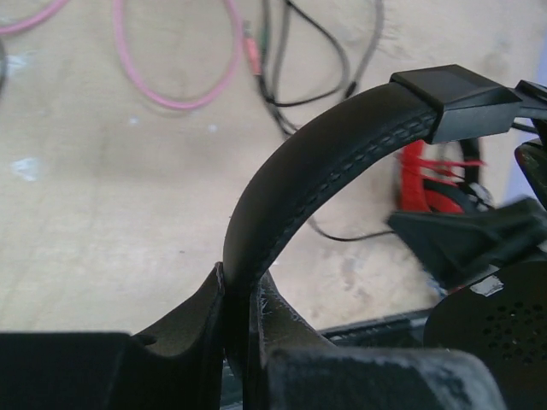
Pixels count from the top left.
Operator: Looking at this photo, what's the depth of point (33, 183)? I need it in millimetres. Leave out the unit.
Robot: 264
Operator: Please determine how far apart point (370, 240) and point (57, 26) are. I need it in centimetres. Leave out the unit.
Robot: 42
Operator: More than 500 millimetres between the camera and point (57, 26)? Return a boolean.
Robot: False
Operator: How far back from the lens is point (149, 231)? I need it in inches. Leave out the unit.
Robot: 13
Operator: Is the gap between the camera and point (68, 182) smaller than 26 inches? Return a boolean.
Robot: True
